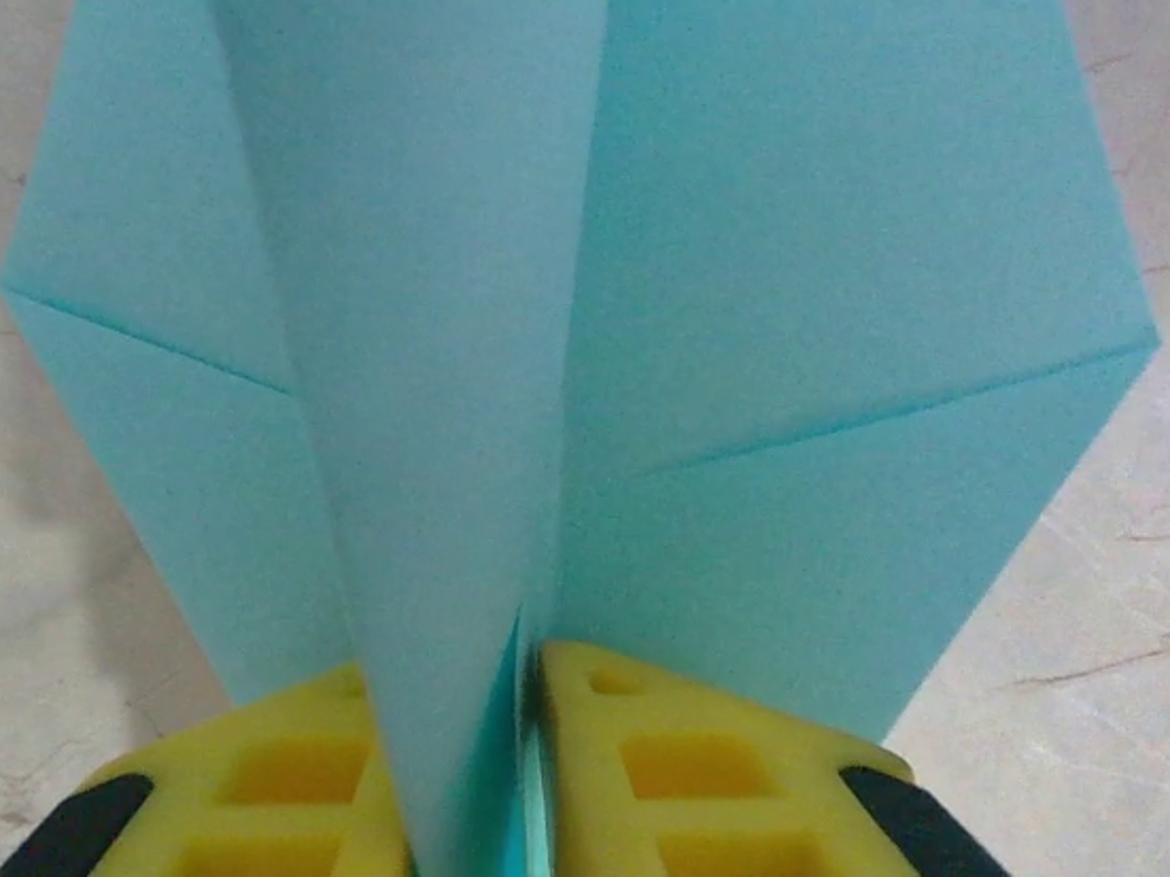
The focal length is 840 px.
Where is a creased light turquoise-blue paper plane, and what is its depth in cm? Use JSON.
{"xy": [589, 249], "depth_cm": 8.4}
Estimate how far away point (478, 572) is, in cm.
6.4
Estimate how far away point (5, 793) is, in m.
0.093
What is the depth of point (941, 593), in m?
0.097
